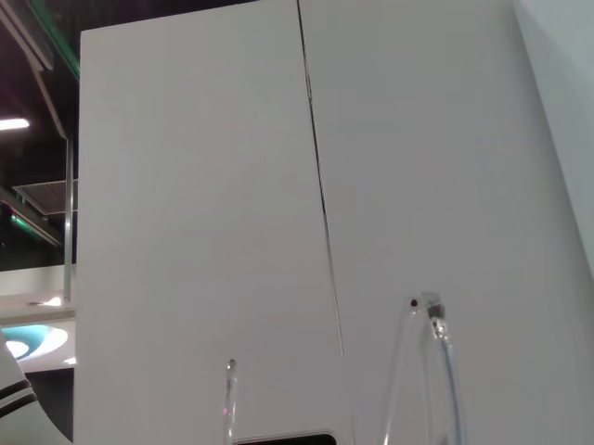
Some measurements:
please estimate depth for the white wall panel located at (204, 185)
Use a full sentence.

From the viewpoint of this photo, the white wall panel located at (204, 185) is 0.865 metres away.

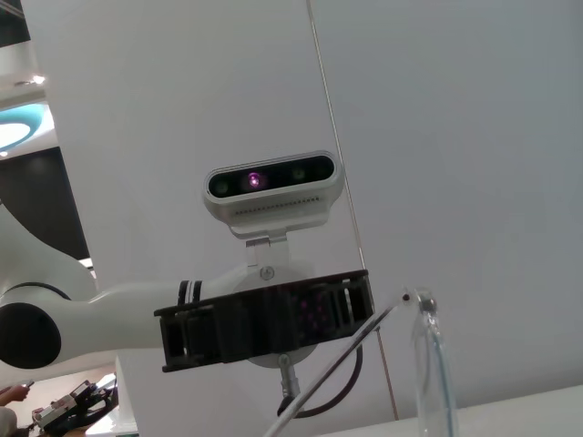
please estimate depth for the spot at pixel (14, 297)
Use a full sentence.

From the viewpoint of this photo, the spot at pixel (14, 297) is 0.447 metres away.

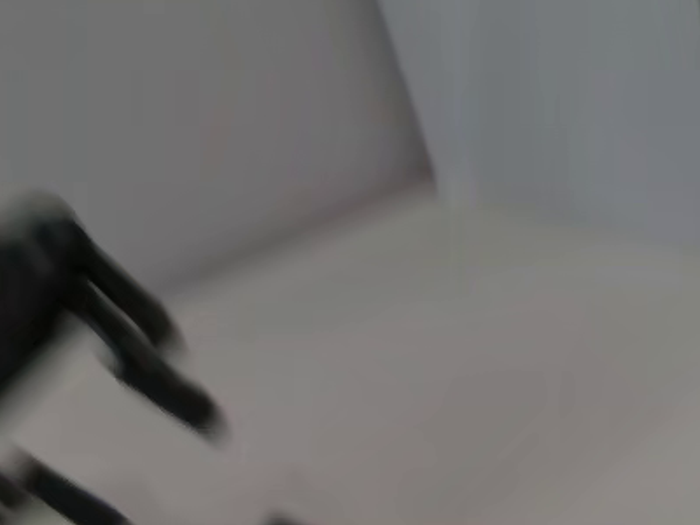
please estimate depth for the spot at pixel (648, 485)
Use a full sentence.

From the viewpoint of this photo, the spot at pixel (648, 485) is 0.472 metres away.

